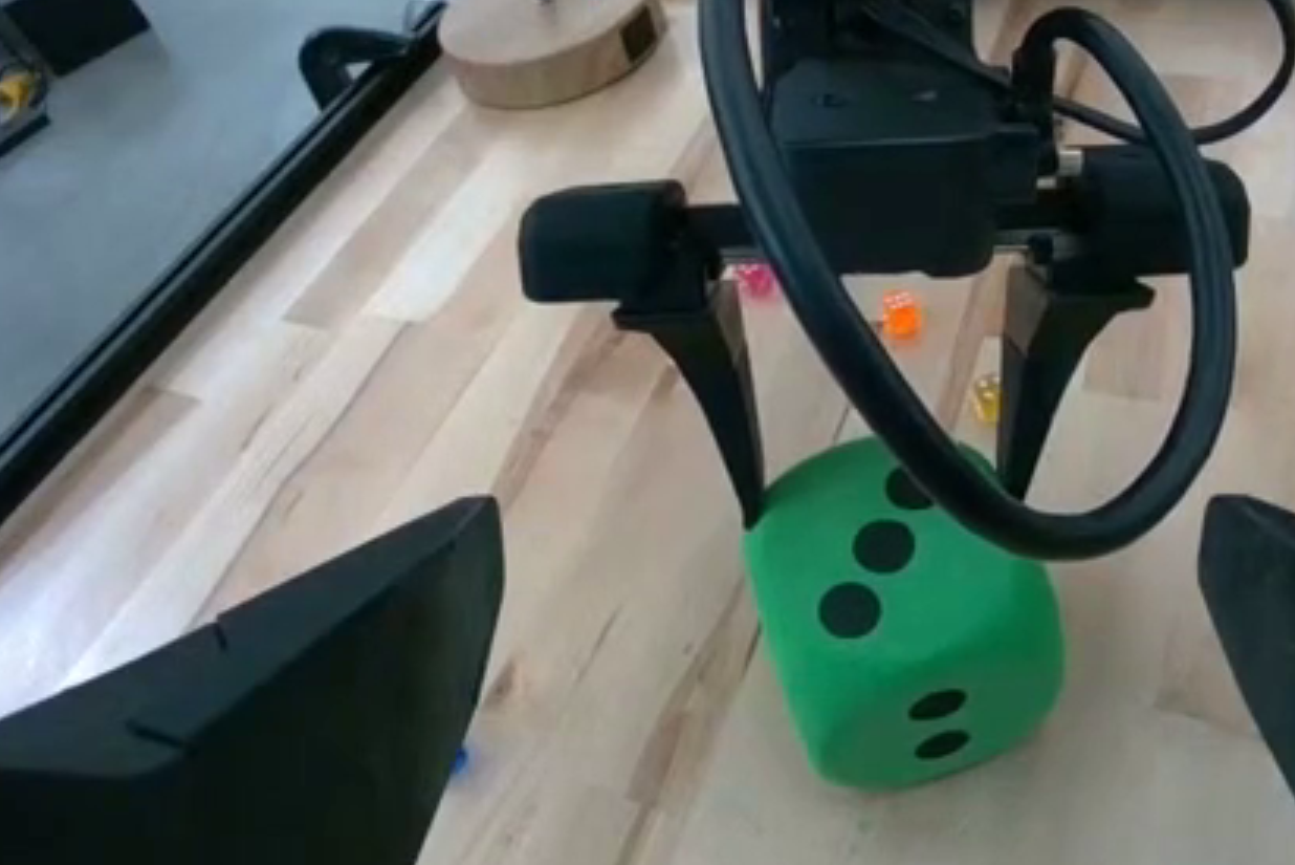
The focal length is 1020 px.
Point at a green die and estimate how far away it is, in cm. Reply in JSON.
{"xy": [916, 633], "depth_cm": 26.6}
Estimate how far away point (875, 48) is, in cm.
24.7
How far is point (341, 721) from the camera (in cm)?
7.4
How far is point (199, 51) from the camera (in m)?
2.807
